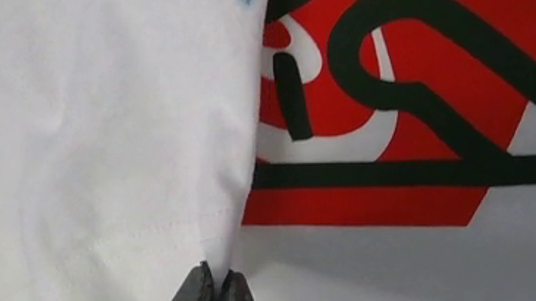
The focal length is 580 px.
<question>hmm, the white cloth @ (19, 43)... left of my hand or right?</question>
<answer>Left</answer>
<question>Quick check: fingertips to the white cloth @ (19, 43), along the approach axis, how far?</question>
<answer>Approx. 0.056 m</answer>
